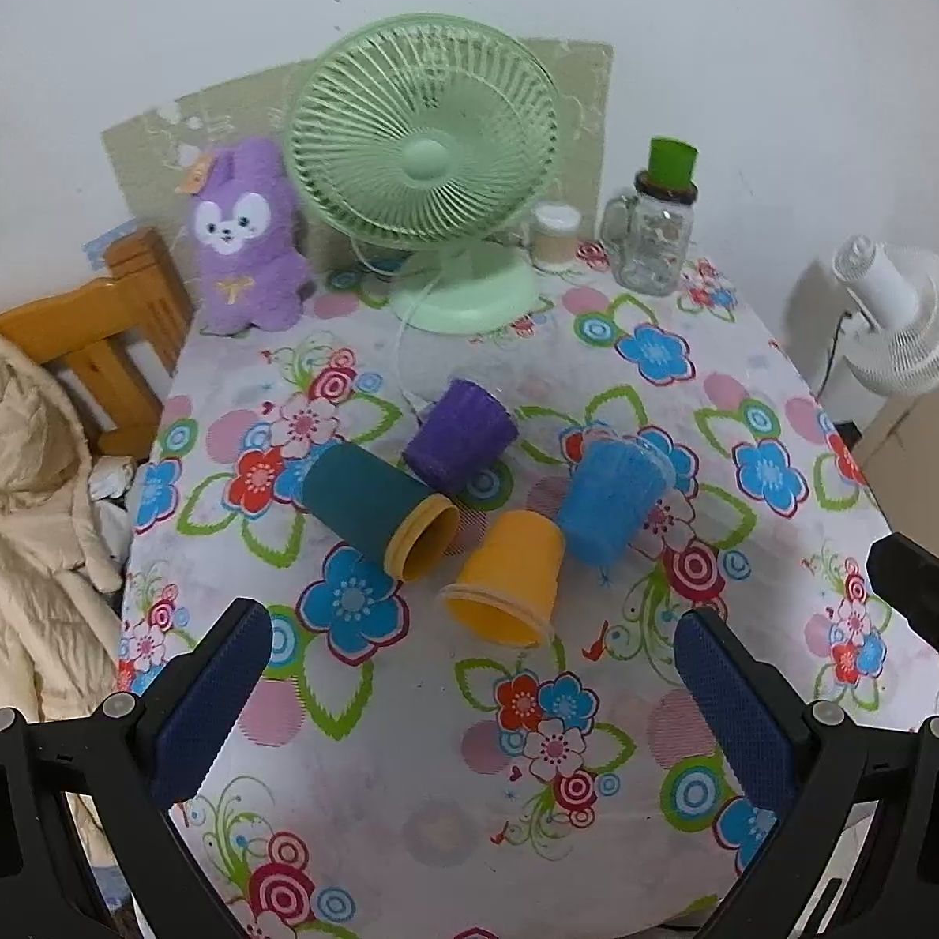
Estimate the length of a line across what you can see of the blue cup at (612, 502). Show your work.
Real size ≈ 6.0 cm
Endpoints: (573, 475), (642, 523)
Size in the image = √((642 − 573)² + (523 − 475)²) = 84 px
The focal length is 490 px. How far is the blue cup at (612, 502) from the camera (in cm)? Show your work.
Depth = focal length × real size ÷ size in the image = 490 × 6.0 ÷ 84 = 35.0 cm
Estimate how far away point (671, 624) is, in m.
0.321
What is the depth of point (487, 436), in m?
0.361
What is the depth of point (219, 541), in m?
0.374
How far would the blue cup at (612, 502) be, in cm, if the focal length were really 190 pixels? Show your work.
Depth = focal length × real size ÷ size in the image = 190 × 6.0 ÷ 84 = 13.6 cm
